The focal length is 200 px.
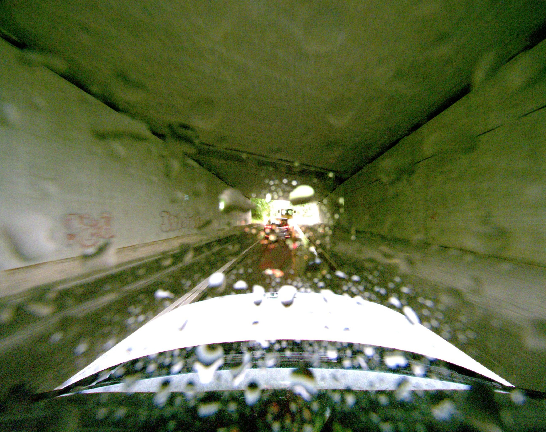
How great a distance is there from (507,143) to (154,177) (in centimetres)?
1488

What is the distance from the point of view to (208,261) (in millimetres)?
7067

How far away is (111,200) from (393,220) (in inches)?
579

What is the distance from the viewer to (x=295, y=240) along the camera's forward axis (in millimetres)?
13226

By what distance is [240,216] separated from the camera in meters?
32.0

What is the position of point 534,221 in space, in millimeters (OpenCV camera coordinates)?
(6599, 179, 5229)

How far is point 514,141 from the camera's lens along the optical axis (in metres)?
5.63

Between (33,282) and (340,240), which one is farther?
(340,240)

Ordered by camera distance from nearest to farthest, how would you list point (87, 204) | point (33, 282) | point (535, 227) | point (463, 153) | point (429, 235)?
1. point (33, 282)
2. point (535, 227)
3. point (463, 153)
4. point (87, 204)
5. point (429, 235)

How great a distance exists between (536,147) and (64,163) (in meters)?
14.0

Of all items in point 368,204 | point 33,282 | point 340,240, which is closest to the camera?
point 33,282

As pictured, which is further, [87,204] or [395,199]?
[395,199]

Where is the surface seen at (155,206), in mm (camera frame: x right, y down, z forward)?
(-7018, -492, 11843)

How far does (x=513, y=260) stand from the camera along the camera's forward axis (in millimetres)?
5732

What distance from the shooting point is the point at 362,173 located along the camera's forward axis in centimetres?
1745

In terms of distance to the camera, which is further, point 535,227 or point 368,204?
point 368,204

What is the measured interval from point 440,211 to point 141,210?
46.2 feet

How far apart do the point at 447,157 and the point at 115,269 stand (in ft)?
40.4

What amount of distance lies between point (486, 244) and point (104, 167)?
14.4 meters

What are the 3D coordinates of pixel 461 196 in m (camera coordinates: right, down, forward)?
(6.69, -0.66, 7.39)

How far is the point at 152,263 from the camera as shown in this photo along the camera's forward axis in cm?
700

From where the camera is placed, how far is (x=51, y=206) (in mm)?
6648

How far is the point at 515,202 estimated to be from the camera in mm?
5627
